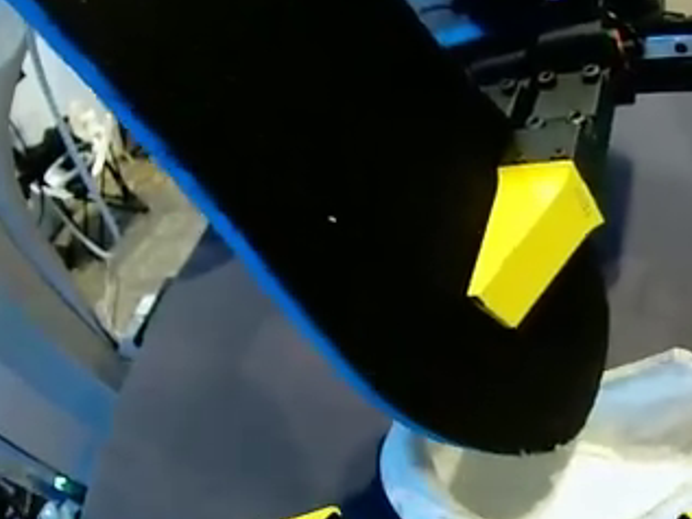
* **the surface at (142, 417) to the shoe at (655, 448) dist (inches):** 14.7
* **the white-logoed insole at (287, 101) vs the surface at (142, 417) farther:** surface at (142, 417)
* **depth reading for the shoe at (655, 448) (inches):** 7.3
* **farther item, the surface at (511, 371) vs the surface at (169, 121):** surface at (511, 371)
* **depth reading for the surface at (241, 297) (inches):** 15.6
